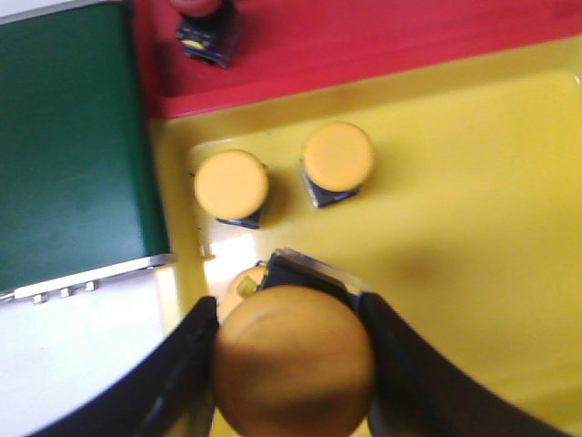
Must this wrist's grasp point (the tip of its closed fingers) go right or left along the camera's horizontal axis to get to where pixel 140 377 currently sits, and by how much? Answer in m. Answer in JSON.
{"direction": "left", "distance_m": 0.028}

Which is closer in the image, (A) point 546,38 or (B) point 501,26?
(A) point 546,38

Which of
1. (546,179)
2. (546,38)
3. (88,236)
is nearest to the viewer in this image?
(88,236)

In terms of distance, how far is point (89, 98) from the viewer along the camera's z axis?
25.0 centimetres

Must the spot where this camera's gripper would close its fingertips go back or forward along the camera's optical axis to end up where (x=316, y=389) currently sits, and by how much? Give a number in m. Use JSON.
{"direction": "back", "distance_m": 0.027}

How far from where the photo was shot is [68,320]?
12.00 inches

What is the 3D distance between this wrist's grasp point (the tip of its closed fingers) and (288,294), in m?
0.02

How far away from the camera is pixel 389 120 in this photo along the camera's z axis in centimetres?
31.6

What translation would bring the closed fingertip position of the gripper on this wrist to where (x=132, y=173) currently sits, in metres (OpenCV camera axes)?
(-0.088, -0.051, 0.128)

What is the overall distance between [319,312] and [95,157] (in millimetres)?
195

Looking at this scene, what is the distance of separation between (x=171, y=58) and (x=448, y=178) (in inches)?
8.36

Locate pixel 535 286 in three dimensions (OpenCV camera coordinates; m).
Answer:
(0.165, 0.052, 0.302)

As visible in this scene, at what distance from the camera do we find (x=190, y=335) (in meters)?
0.09

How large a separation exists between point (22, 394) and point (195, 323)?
0.899 feet

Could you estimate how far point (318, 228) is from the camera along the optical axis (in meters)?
0.31

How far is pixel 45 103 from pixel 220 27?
0.368 ft

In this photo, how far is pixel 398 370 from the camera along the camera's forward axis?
0.08m

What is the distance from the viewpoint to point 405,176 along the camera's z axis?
311 millimetres

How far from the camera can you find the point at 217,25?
0.28m

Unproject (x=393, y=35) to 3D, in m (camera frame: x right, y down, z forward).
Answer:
(0.075, -0.122, 0.321)

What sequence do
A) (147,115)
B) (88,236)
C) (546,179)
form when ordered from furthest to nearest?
(546,179) > (147,115) > (88,236)

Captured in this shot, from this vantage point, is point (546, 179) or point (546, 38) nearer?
point (546, 38)

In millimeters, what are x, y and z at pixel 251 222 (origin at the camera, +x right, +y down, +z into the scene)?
(-23, 9, 282)

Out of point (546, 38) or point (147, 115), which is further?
point (546, 38)

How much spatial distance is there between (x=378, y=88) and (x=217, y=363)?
246 mm

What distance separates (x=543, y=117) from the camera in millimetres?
316

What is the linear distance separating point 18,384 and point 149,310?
0.10 m
